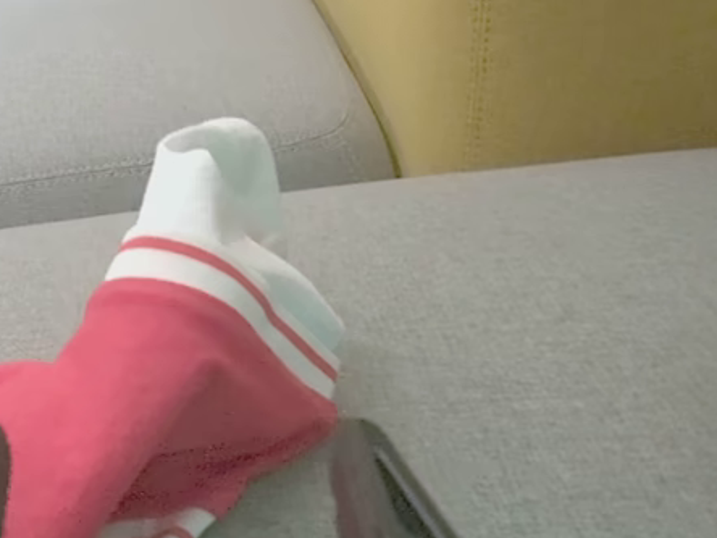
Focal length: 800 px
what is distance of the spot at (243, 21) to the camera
31.8 inches
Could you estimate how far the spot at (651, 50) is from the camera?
21.4 inches
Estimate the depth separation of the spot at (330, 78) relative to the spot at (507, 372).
16.4 inches
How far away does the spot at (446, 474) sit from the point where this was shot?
9.2 inches
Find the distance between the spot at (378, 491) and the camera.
3.6 inches
